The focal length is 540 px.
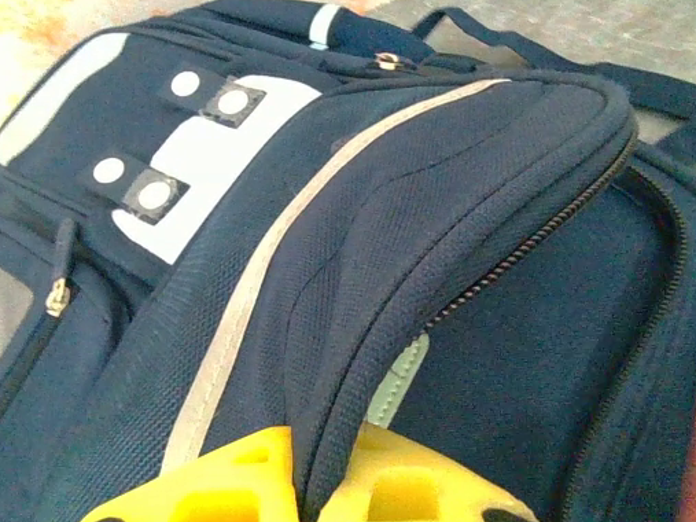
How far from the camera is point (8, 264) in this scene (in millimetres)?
276

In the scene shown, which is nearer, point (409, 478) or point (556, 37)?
point (409, 478)

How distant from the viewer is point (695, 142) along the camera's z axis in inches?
11.77

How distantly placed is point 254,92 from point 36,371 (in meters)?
0.167

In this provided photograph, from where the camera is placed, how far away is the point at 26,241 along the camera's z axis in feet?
0.901

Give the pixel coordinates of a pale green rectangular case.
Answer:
(396, 382)

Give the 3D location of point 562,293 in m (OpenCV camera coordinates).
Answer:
(0.077, 0.012, 0.201)

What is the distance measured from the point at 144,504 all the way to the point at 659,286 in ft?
0.625

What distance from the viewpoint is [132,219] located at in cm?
24.1

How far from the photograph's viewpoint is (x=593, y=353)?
0.191m

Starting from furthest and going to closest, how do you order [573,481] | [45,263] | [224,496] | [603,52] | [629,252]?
[603,52]
[45,263]
[629,252]
[573,481]
[224,496]

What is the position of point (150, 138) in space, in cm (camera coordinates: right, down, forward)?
(-10.2, -6.3, 27.1)

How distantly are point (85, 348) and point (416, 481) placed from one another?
0.205 m

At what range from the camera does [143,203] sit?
0.241m

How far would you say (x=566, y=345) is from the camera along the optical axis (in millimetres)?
194

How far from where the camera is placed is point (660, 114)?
0.330 meters

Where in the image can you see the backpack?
(291, 194)

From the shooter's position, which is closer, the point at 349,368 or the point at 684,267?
the point at 349,368

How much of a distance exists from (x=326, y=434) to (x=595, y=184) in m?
0.065
